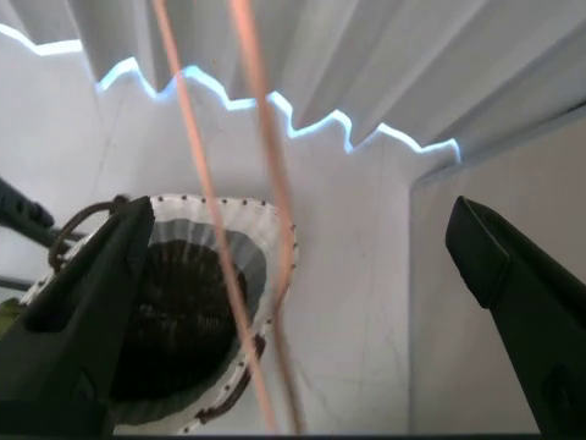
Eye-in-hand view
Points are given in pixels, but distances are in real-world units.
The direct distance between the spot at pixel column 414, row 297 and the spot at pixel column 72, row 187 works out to 39.3 inches.
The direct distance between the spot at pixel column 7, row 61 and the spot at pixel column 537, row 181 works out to 54.2 inches.
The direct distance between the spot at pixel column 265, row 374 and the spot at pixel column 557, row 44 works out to 39.4 inches.
